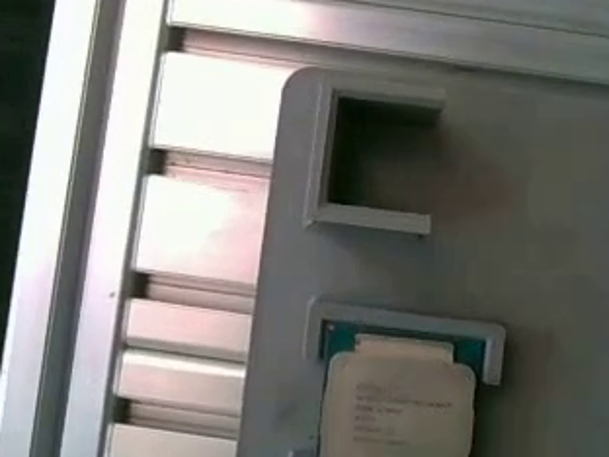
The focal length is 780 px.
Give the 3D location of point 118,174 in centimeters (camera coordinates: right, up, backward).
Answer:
(-5.9, 1.7, -25.1)

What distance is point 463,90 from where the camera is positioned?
9.37 inches

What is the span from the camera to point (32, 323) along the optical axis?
253 millimetres

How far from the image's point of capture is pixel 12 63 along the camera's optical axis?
3.626 feet

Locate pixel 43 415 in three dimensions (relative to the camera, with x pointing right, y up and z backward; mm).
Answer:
(-83, -59, -254)

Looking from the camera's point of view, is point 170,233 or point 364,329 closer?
point 364,329

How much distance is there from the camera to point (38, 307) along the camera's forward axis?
0.830 feet

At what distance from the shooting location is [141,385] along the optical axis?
252mm

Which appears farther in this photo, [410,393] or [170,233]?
[170,233]

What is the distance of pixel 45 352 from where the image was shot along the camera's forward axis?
0.25 metres

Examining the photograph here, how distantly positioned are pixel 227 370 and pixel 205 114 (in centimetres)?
8.2

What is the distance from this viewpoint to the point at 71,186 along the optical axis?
0.25 m

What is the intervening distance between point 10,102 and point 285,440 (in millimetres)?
986

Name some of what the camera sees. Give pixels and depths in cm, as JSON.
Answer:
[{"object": "grey tray", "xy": [588, 360], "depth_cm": 23.6}, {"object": "cpu", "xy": [397, 422], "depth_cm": 22.4}]

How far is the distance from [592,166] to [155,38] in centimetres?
14.4

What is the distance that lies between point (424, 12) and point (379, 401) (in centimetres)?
12.1

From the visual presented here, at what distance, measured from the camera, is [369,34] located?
0.804ft

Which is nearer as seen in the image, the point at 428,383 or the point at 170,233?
the point at 428,383
